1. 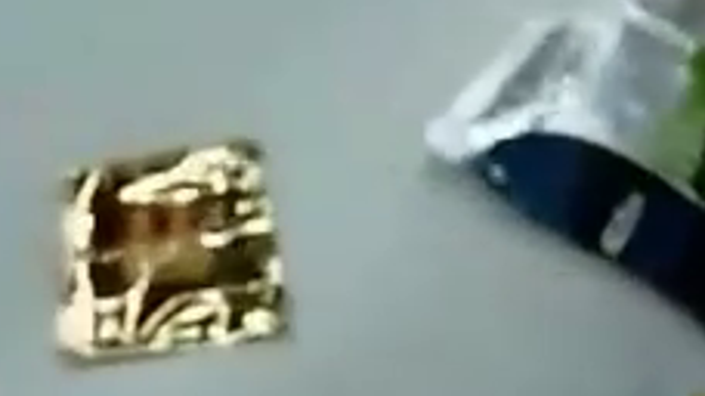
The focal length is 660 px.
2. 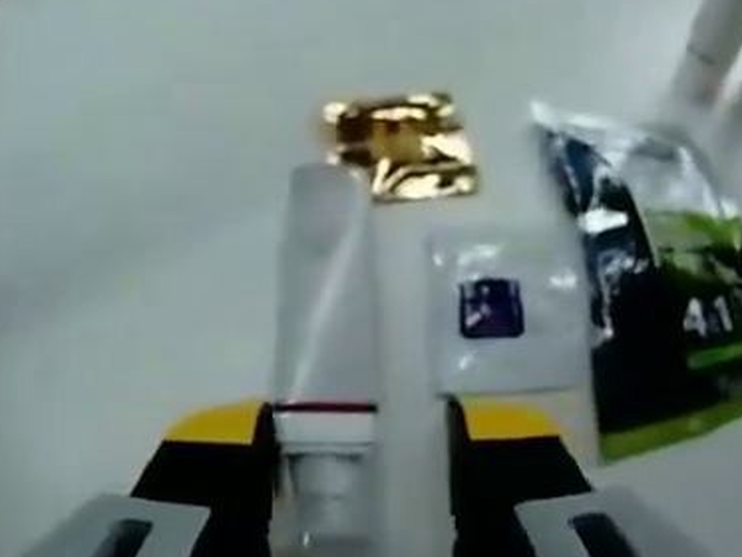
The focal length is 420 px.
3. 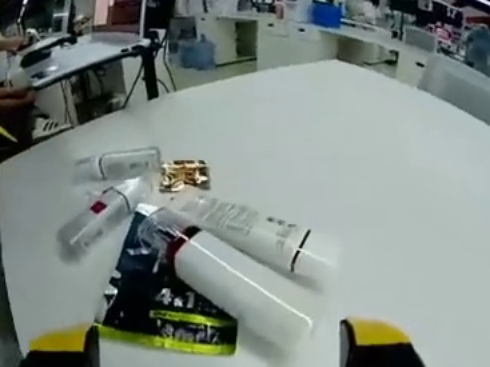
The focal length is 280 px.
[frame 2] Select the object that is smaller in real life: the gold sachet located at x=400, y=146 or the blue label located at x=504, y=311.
blue label
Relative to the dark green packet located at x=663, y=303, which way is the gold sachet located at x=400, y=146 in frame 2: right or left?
left
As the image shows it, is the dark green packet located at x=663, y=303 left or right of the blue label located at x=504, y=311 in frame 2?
right
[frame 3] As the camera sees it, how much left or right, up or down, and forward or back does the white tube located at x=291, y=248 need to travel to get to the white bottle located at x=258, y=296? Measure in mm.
left by 34; down by 28; back by 40
